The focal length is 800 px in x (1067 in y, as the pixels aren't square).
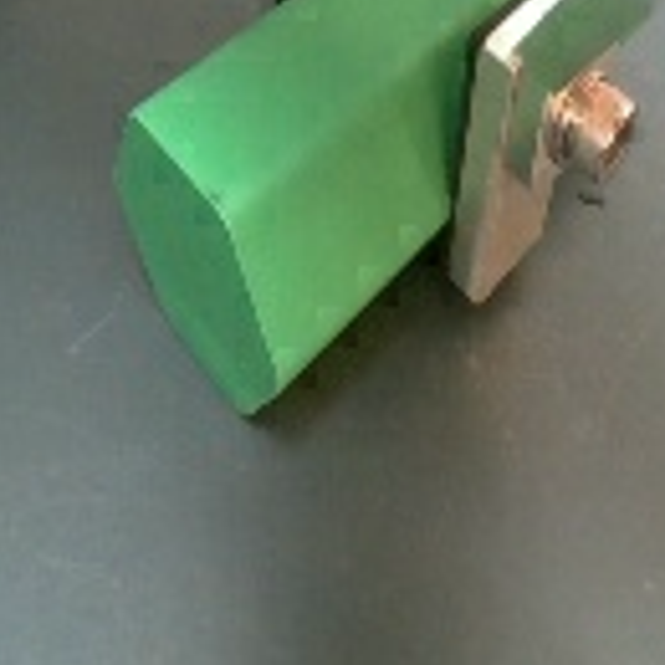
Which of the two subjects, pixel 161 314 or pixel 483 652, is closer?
pixel 483 652

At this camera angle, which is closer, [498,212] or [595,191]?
[498,212]

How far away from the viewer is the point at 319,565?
0.397 feet

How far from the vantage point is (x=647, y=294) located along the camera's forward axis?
0.483ft

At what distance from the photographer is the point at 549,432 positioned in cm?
13.3

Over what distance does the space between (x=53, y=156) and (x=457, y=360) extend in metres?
0.084

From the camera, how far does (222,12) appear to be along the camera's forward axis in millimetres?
180

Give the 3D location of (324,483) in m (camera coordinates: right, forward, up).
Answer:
(-0.001, 0.127, -0.018)

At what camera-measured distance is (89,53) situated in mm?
171

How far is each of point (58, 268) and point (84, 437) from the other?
2.8cm

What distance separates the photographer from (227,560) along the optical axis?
0.396 feet

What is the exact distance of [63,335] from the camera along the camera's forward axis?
0.138 m

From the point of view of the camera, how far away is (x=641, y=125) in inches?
6.63

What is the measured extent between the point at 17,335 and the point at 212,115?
0.048m

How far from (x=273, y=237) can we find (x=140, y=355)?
34 millimetres

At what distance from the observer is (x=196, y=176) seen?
4.44 inches

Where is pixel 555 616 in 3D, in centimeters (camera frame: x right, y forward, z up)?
(3.3, 11.9, -3.2)

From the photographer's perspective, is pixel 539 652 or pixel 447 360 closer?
pixel 539 652

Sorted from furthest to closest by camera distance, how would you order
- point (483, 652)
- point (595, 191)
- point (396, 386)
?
point (595, 191), point (396, 386), point (483, 652)

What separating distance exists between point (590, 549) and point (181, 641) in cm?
6.2

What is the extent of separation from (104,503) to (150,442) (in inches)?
0.40

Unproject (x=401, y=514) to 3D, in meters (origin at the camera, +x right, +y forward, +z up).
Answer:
(0.011, 0.125, -0.021)

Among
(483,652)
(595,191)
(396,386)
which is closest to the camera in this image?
(483,652)
